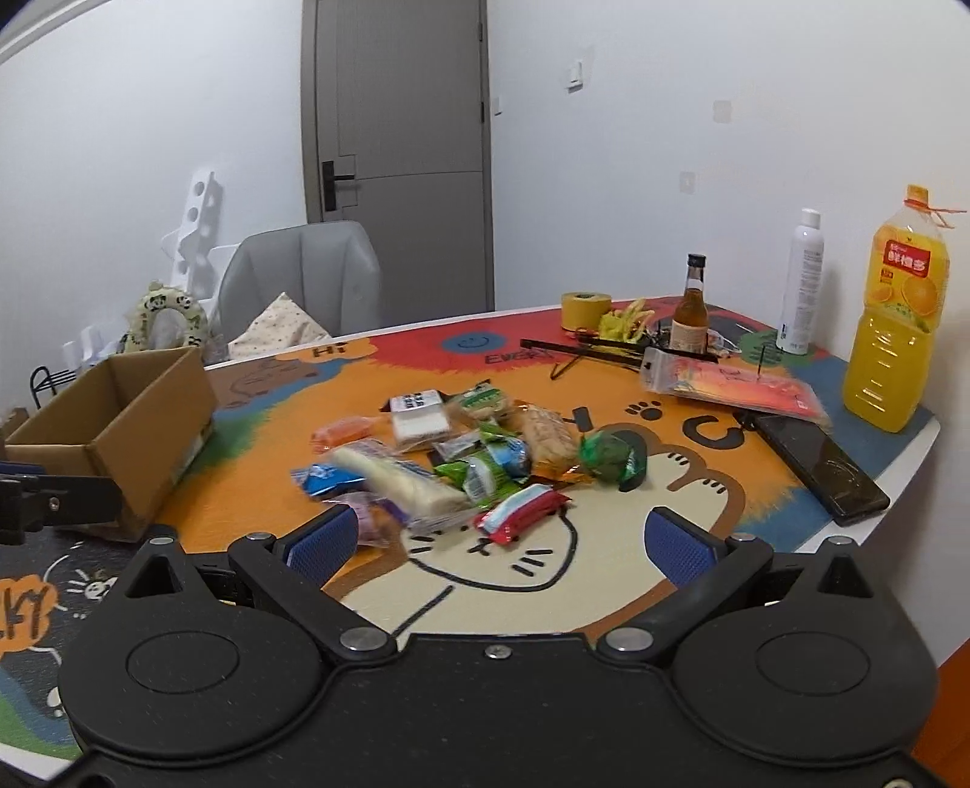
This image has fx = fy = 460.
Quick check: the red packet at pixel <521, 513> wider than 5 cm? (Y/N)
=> N
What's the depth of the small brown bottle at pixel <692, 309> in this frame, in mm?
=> 567 mm
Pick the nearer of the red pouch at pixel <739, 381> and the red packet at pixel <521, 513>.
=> the red packet
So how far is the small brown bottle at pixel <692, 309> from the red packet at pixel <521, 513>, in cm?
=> 40.7 cm
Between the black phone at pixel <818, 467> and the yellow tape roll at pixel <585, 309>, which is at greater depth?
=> the yellow tape roll
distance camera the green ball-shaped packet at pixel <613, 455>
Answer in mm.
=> 349 mm
